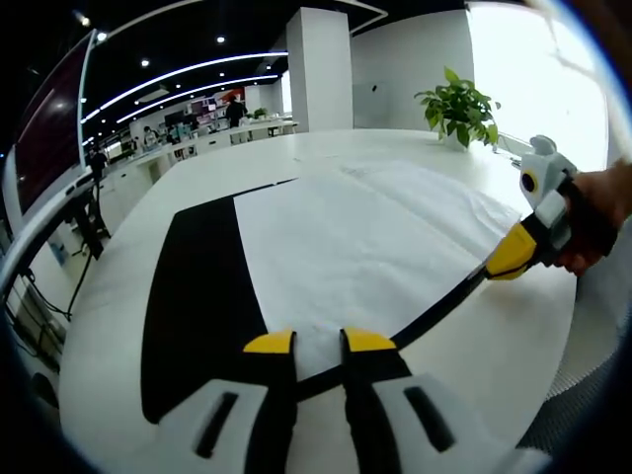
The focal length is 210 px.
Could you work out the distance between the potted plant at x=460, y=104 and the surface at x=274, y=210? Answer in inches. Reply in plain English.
Roughly 33.9 in in a straight line.
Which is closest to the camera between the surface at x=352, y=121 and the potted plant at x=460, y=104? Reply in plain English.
The potted plant at x=460, y=104 sits closer.
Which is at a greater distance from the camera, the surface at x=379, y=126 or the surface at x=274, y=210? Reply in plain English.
The surface at x=379, y=126 is farther.
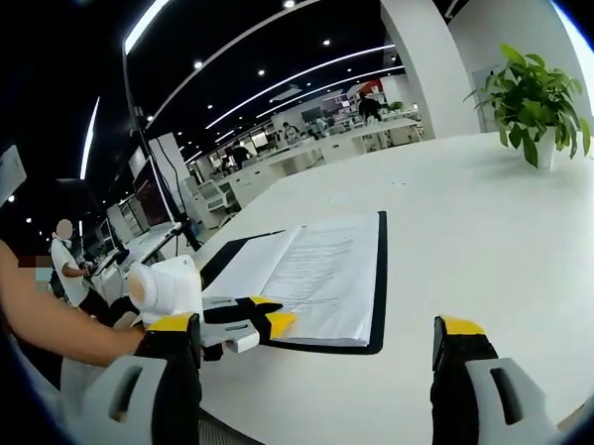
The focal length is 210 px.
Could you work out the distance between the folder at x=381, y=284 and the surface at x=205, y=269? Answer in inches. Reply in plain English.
Roughly 18.8 in in a straight line.
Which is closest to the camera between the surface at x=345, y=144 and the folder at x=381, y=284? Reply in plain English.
The folder at x=381, y=284 sits closer.
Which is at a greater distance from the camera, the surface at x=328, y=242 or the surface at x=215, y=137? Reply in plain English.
The surface at x=215, y=137 is farther.
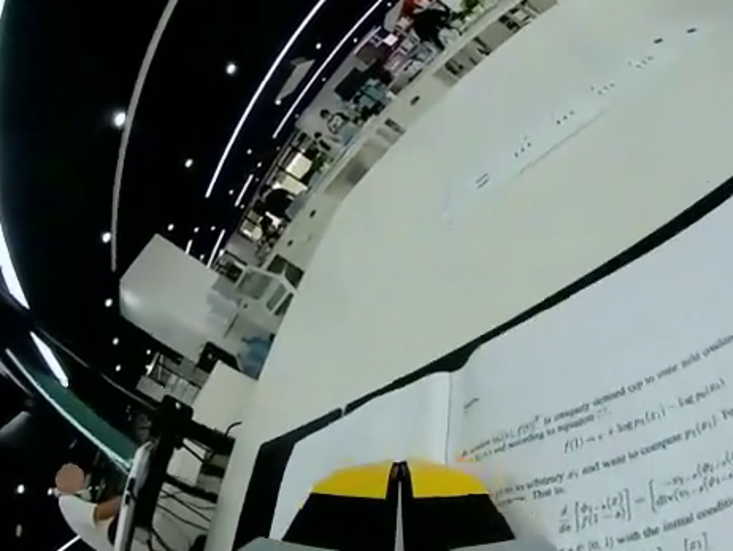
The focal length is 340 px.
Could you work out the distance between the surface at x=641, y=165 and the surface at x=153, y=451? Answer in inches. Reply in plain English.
Roughly 22.1 in in a straight line.
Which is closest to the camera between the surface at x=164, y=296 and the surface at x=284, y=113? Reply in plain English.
The surface at x=164, y=296 sits closer.
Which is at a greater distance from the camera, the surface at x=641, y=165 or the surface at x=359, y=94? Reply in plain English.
The surface at x=359, y=94 is farther.
